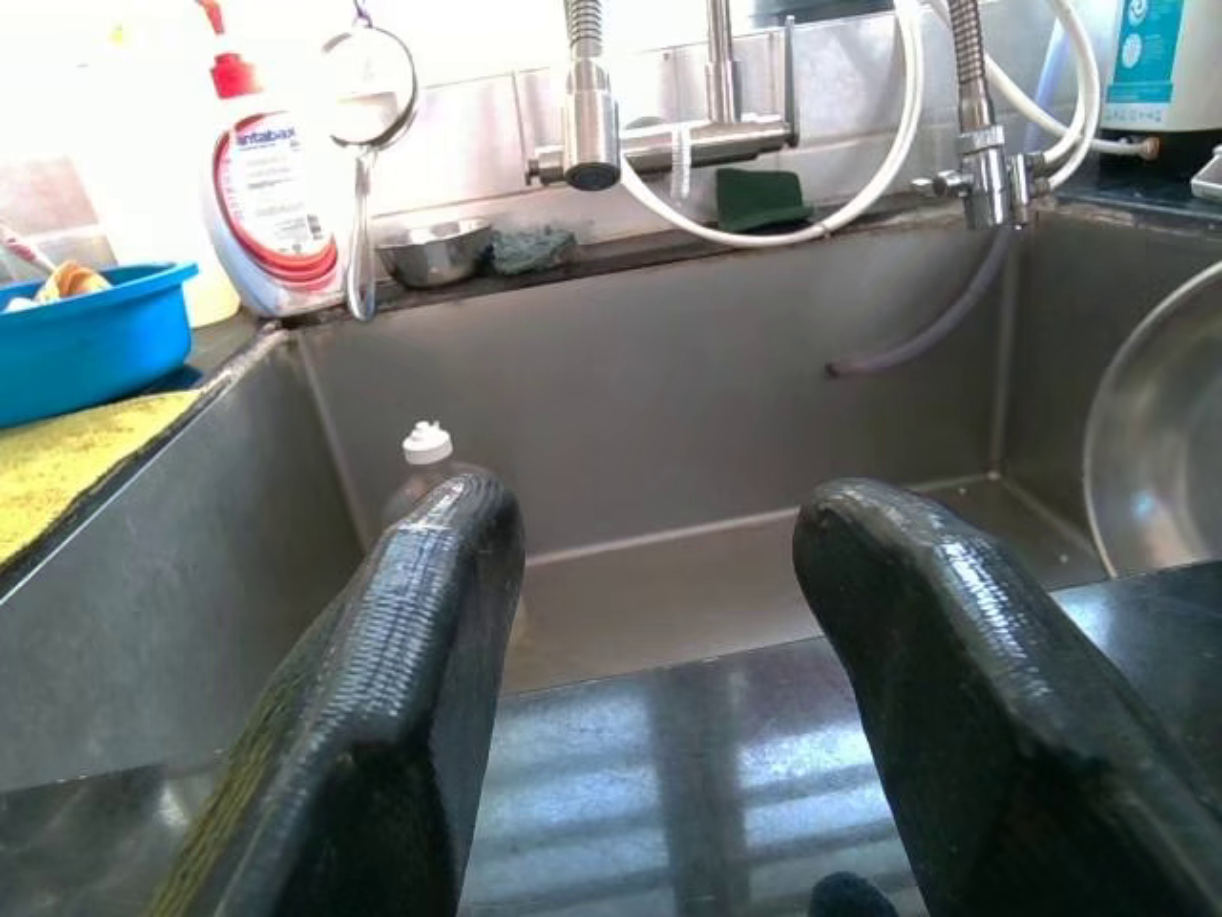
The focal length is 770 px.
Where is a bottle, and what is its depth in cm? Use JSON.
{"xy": [264, 211], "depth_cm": 48.4}
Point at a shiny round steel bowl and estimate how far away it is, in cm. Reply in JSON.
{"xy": [1152, 467], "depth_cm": 37.1}
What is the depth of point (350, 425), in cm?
54.3
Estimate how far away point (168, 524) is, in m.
0.324
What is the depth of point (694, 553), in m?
0.593
